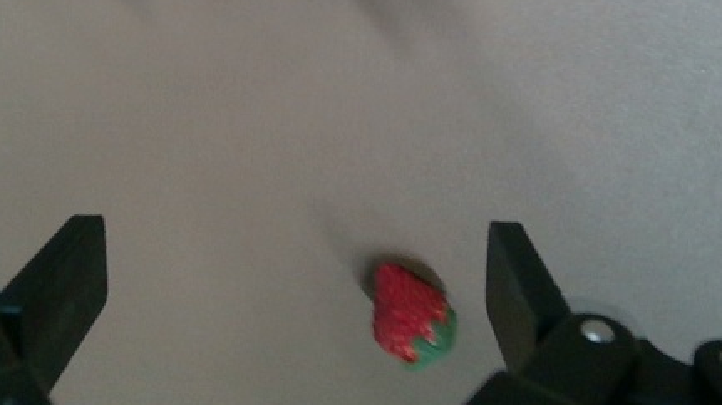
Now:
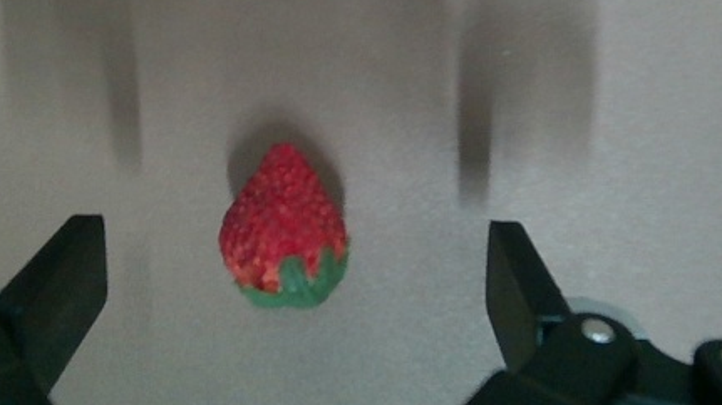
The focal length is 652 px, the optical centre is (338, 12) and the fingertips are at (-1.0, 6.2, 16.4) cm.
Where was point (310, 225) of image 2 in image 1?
[415, 312]
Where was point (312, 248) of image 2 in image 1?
[423, 326]
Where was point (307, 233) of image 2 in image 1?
[416, 318]
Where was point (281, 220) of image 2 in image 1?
[398, 319]
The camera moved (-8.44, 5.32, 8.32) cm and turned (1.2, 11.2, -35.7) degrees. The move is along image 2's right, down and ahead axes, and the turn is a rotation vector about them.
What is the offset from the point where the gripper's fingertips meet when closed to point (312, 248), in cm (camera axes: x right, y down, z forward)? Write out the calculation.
Match in image 1: (423, 326)
Lens distortion: small
Without the rotation = (423, 326) rotated by (-1.2, -11.2, 35.7) degrees = (93, 301)
Shift in x = 93 − 312 = -219 px
Pixels from centre = 93 − 338 = -245 px
Depth = (focal length × move right − pixels from centre × move ahead) / shift = (652 × (-8.44) − (-245) × 8.32) / (-219) = (-5502.88 − (-2038.4)) / (-219) = -3464.48 / (-219) = 15.8 cm
Right of the camera = (x − centre x) × depth / focal length = (312 − 338) × 15.8 / 652 = -0.6 cm
Down from the camera = (y − centre y) × depth / focal length = (248 − 12) × 15.8 / 652 = 5.7 cm
Offset = (right, down, depth) − fingertips = (-0.6, 5.7, 15.8) − (-1.0, 6.2, 16.4) = (0.4, -0.5, -0.6) cm
Between the fingers? yes
